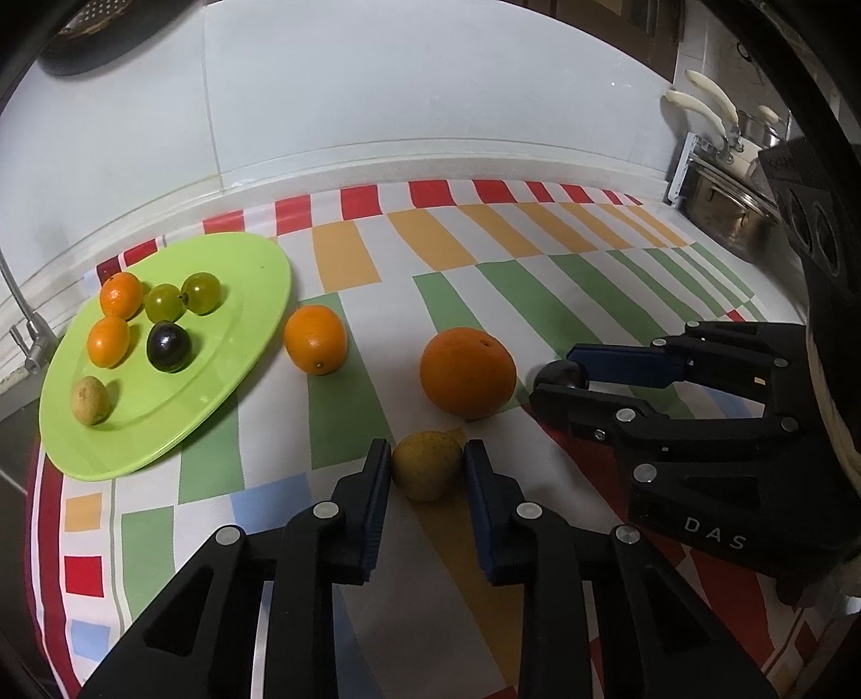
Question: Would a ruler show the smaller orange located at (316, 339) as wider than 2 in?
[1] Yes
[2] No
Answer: [2] No

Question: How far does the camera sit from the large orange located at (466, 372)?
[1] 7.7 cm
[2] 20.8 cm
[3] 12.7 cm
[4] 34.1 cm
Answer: [3] 12.7 cm

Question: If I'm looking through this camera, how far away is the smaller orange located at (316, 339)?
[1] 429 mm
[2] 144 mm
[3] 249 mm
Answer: [2] 144 mm

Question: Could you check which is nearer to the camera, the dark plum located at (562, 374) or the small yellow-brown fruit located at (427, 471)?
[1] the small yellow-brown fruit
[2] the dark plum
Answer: [1] the small yellow-brown fruit

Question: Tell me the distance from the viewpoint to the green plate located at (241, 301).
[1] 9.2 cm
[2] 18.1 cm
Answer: [2] 18.1 cm

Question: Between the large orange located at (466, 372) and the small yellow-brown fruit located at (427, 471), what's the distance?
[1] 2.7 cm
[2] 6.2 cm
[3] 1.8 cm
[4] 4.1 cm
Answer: [4] 4.1 cm

